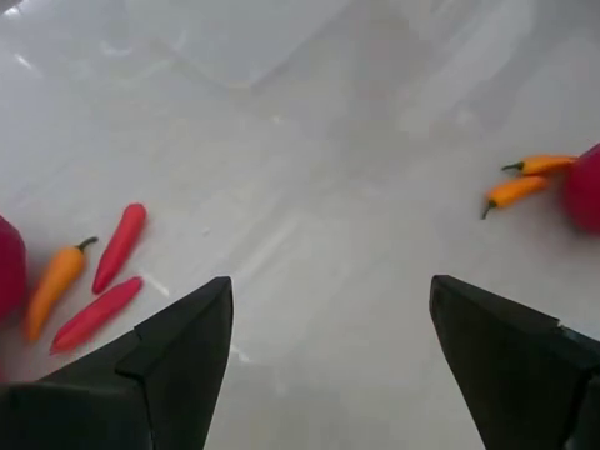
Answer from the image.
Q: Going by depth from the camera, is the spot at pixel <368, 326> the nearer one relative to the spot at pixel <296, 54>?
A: yes
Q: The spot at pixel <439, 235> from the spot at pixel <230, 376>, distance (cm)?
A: 16.0 centimetres
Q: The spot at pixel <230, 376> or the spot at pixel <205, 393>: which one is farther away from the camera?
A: the spot at pixel <230, 376>
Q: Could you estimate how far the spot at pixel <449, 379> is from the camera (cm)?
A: 23.9 centimetres
